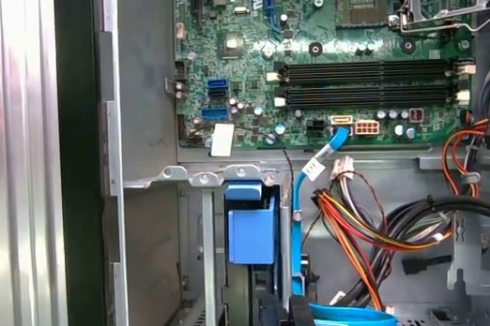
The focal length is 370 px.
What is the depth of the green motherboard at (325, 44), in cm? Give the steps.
Actual span ~ 24.4 cm
Edges: (176, 44), (471, 44)
Span in pixels = 471 - 176 = 295 px
Distance = focal length * actual span / span in pixels = 370 * 24.4 / 295 = 30.6 cm
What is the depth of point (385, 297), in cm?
32.9
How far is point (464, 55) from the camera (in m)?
0.298
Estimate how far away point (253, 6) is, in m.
0.313
